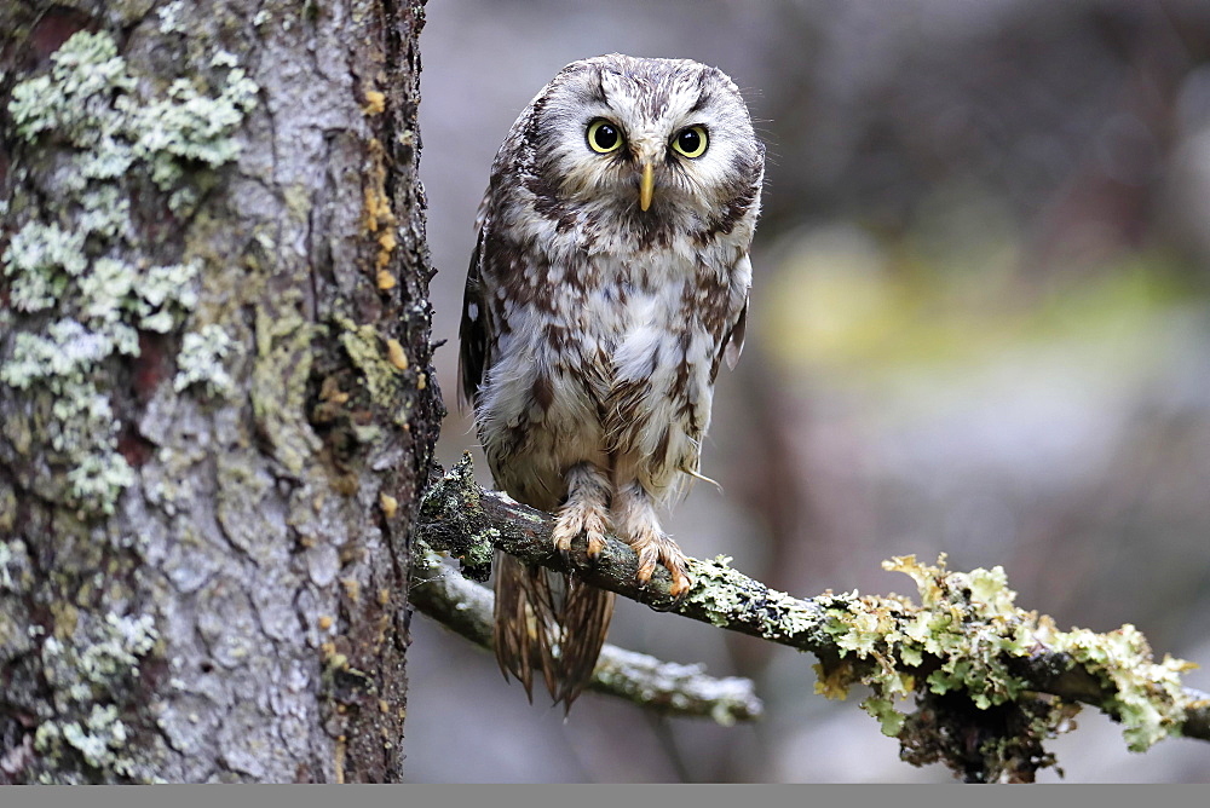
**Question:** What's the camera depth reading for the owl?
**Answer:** Its depth is about 517 mm.

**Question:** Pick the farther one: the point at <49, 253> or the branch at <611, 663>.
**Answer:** That would be the branch at <611, 663>.

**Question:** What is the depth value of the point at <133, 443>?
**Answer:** It's about 361 mm away.

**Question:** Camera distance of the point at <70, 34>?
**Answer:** Approximately 365 mm.

